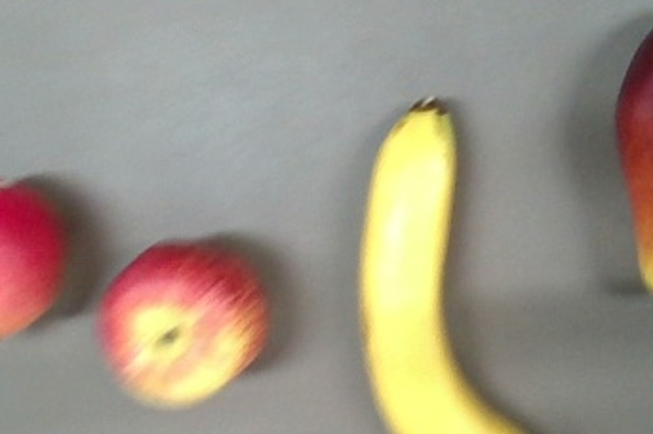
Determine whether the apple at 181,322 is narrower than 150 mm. yes
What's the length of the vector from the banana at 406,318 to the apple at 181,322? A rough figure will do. 97 mm
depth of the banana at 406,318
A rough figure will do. 324 mm
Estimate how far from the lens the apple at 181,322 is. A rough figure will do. 316 mm
